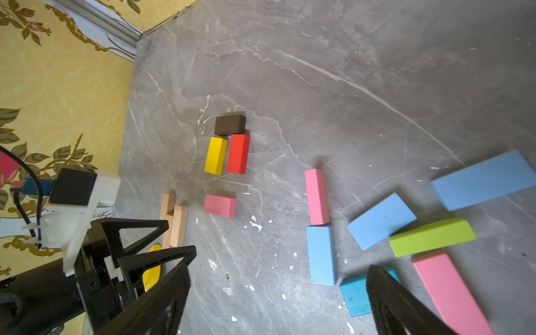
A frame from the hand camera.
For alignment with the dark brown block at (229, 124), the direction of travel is left.
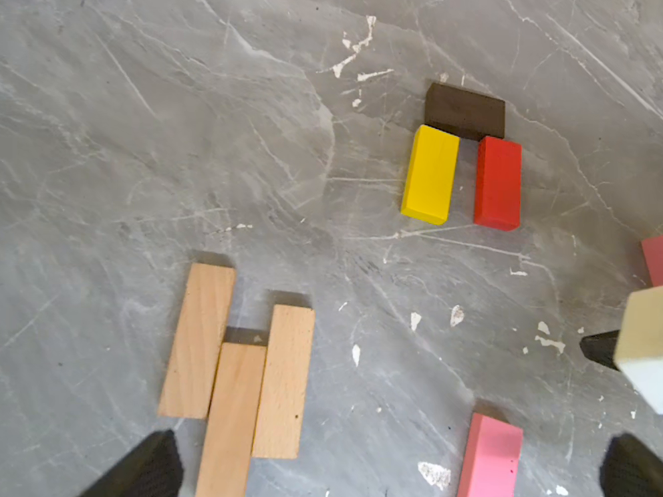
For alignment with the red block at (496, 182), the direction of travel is right.
